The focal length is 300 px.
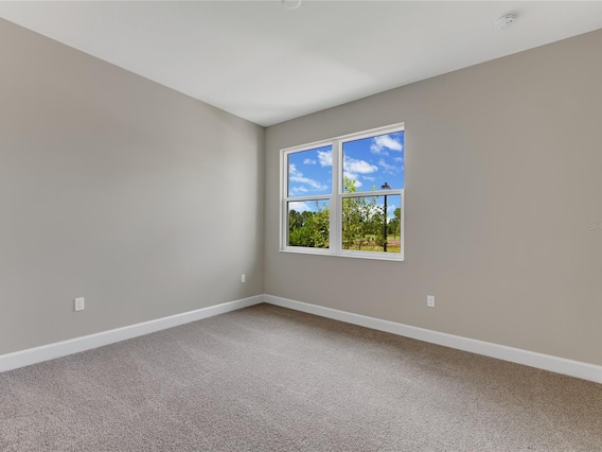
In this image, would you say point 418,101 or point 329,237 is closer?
point 418,101

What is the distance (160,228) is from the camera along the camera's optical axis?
3.21 m

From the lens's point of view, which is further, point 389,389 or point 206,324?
point 206,324

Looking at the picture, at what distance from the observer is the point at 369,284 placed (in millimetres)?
3478

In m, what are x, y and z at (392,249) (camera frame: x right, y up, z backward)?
(1.03, -0.27, -3.42)

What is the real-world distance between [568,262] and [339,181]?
2.32 meters

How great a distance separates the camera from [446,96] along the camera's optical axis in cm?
299

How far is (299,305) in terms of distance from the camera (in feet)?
13.4

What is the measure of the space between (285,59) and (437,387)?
295 cm

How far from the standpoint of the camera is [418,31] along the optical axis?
2.36 meters

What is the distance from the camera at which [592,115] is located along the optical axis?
236 cm

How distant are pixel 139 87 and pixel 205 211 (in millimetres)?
1509

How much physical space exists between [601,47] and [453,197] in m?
1.46

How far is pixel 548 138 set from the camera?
2.52 metres

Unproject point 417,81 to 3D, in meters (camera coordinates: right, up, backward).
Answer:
(1.20, 1.51, -3.15)

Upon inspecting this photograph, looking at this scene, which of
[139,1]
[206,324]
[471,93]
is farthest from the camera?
[206,324]

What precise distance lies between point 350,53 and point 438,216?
1.75m

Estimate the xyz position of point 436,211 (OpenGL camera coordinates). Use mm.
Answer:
(1350, 144, -3054)

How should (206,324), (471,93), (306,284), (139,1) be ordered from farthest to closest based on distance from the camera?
(306,284), (206,324), (471,93), (139,1)

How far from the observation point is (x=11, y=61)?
2.21 m

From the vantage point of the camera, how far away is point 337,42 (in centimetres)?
249

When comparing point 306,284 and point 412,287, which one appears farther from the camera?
point 306,284

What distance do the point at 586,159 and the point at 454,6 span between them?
153cm
